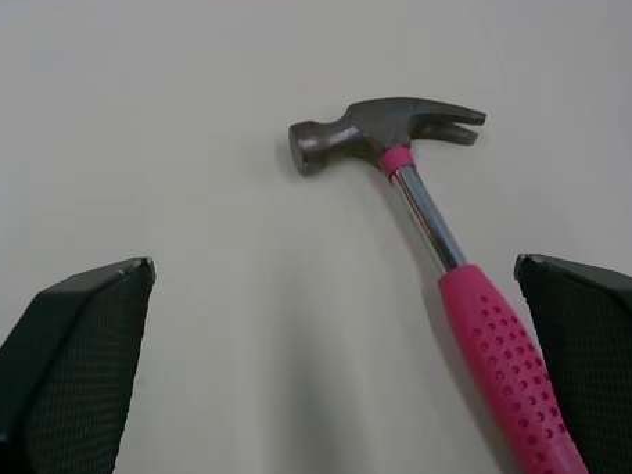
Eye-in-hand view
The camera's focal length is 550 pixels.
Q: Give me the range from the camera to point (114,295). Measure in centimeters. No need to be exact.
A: 8 centimetres
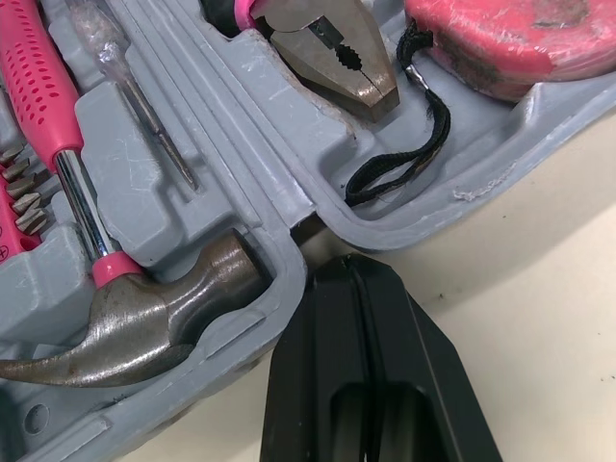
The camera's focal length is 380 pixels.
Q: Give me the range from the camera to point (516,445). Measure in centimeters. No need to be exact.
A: 9 centimetres
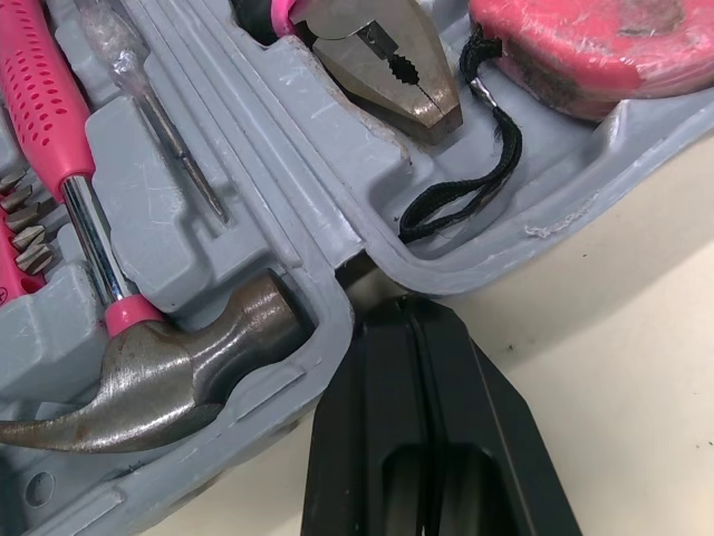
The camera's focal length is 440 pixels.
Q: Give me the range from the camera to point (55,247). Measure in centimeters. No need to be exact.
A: 12 centimetres
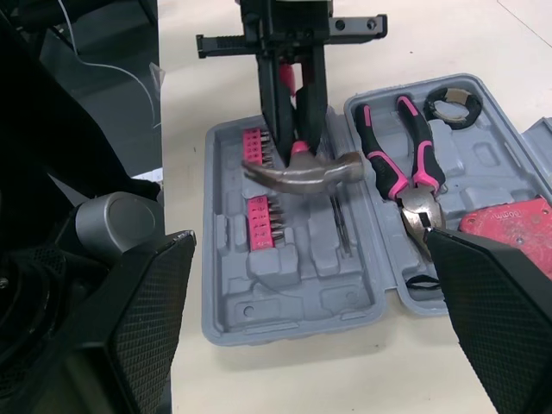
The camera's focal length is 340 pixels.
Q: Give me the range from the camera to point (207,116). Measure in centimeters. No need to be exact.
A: 36 centimetres
